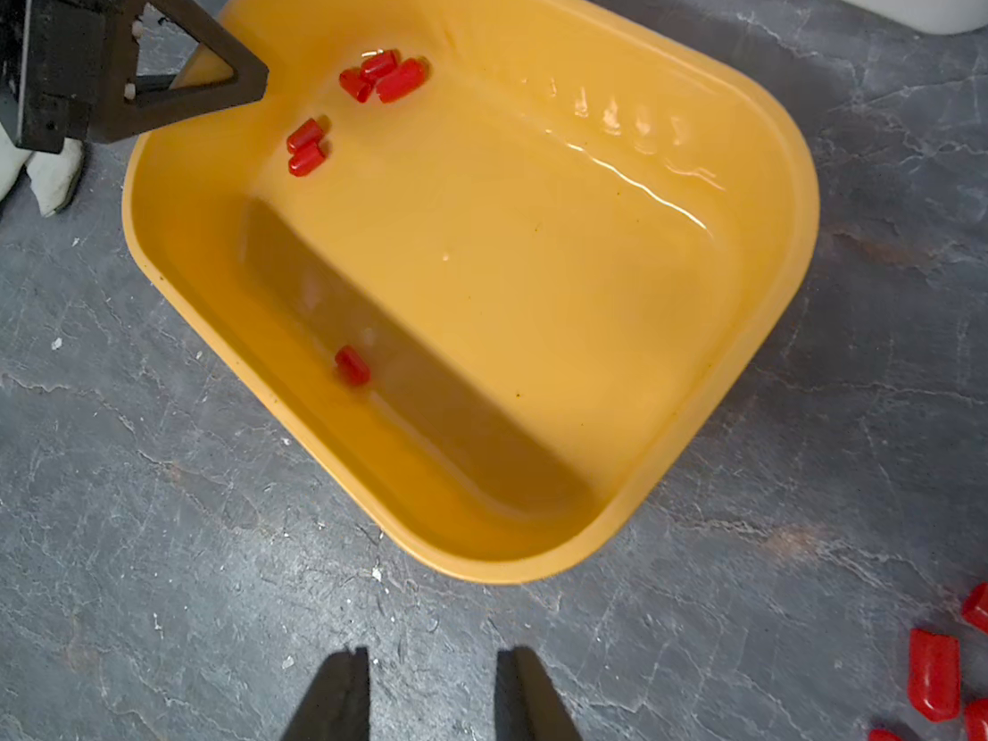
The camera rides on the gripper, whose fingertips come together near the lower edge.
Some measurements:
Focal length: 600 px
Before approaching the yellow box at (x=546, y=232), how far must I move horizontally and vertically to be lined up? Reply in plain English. For the TCP to aim directly at the yellow box, the required in-plane correction is 4.7cm right and 1.8cm up.
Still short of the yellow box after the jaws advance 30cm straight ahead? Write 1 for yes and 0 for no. 0
